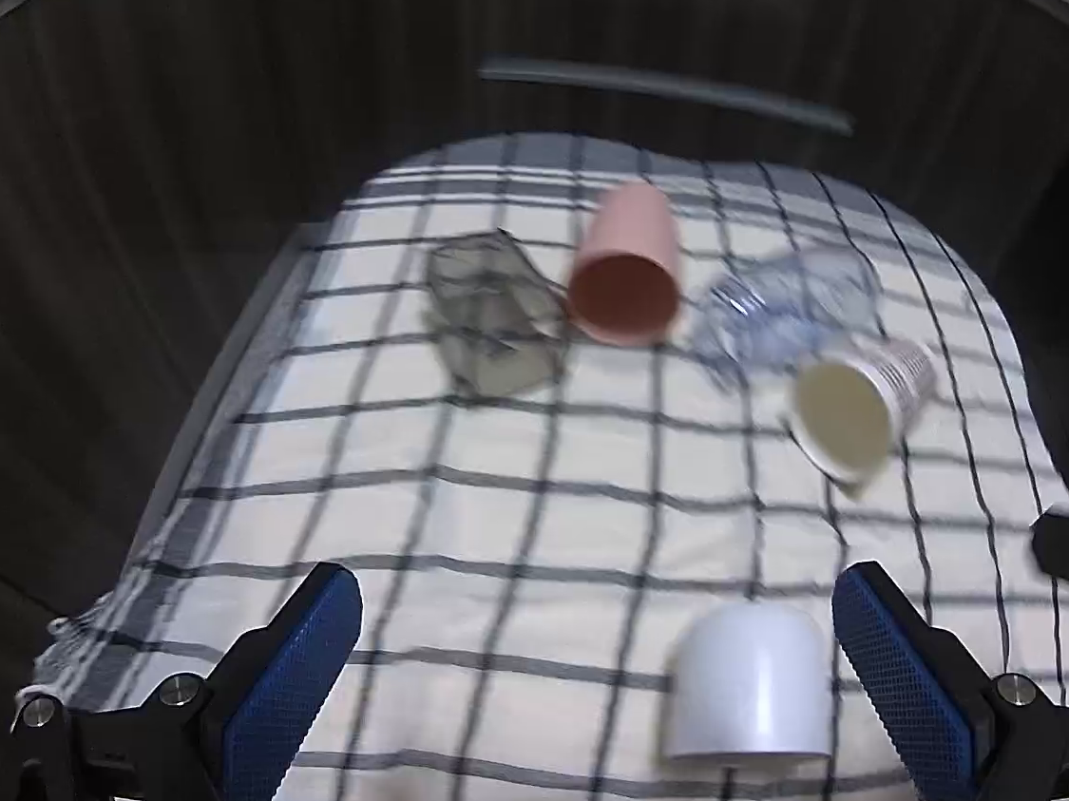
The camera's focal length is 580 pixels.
Query: Assuming identical actual sizes, which would cover more pixels: the patterned paper cup located at (861,406) or the white cup located at (747,686)?
Result: The white cup.
Query: To increase the gap between the patterned paper cup located at (861,406) and the pink cup located at (628,277) by moving only the patterned paper cup located at (861,406), do I sweep it left or right in the image?
Result: Right.
Query: In a depth image where larger numbers mean farther from the camera, which would have the larger value, the pink cup located at (628,277) or the white cup located at (747,686)?
Result: The pink cup.
Query: An arrow in the image starts at the pink cup located at (628,277) and ends at the patterned paper cup located at (861,406). Ignoring vertical movement, which way does it point, right or left?
Result: Right.
